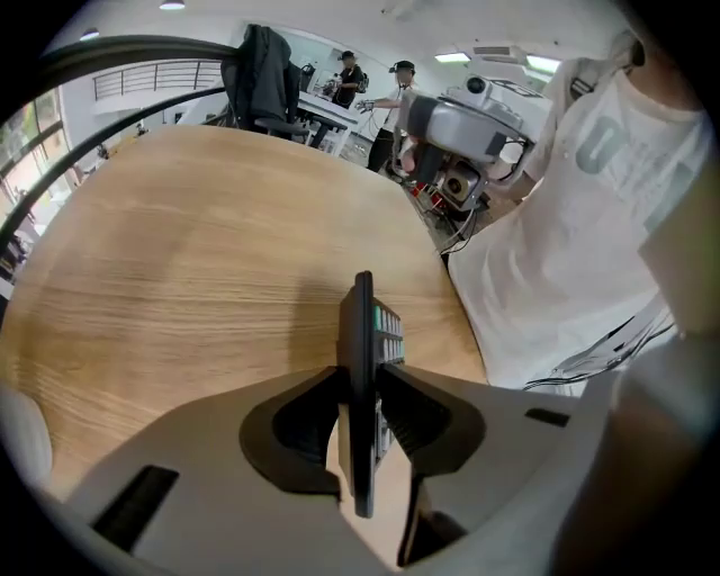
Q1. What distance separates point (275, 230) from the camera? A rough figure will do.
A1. From the viewpoint of this photo, point (275, 230) is 22 cm away.

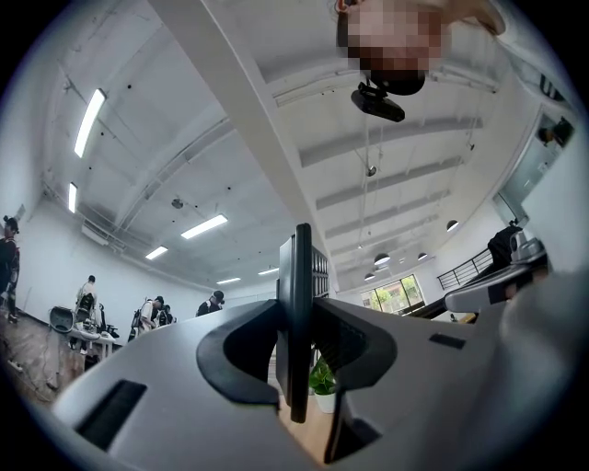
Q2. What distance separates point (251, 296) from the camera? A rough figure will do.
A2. From the viewpoint of this photo, point (251, 296) is 594 cm away.

